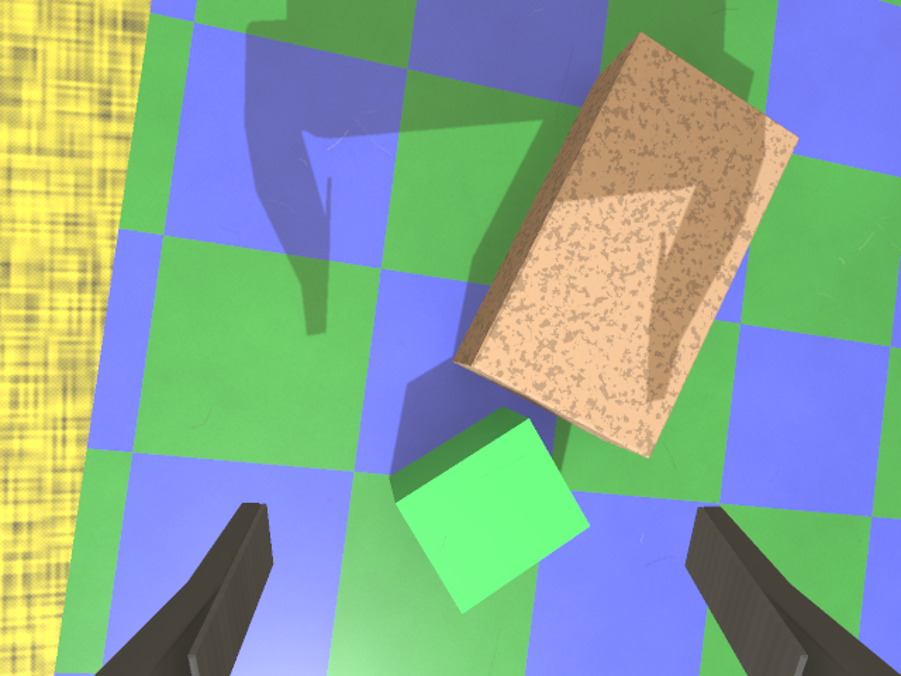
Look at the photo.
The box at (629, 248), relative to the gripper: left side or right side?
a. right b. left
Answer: a.
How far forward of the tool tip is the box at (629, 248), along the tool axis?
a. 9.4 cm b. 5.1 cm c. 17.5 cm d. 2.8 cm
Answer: b.
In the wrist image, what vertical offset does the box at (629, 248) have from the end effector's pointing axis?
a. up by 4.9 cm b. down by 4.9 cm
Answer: a.
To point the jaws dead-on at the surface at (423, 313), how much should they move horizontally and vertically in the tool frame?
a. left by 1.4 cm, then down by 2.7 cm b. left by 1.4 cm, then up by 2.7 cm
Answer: b.
